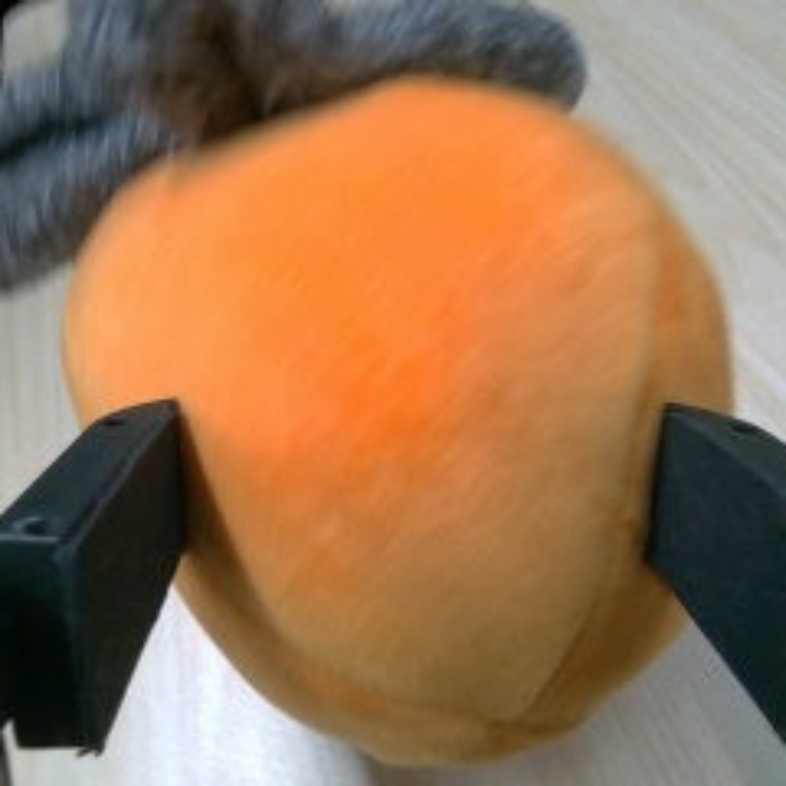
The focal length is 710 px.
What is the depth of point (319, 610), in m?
0.10
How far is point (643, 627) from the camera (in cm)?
9.7
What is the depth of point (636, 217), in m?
0.09
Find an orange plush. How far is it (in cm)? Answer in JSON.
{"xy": [397, 280], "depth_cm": 9.6}
